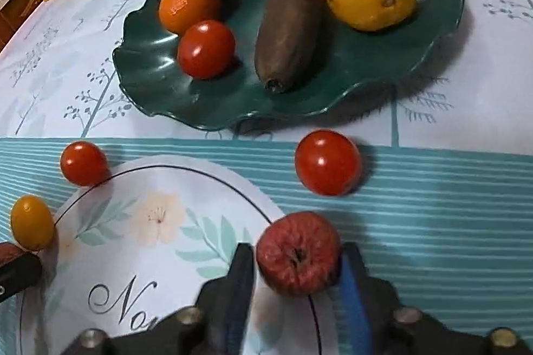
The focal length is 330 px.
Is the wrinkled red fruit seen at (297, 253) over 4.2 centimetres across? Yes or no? no
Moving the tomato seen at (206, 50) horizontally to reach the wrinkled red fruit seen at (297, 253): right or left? right
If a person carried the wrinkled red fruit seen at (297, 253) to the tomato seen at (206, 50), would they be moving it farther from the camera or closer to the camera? farther
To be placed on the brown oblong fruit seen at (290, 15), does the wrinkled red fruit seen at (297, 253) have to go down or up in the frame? up
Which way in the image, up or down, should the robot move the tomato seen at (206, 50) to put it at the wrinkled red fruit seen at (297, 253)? down
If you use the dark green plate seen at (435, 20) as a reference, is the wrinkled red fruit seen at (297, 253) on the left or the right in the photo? left
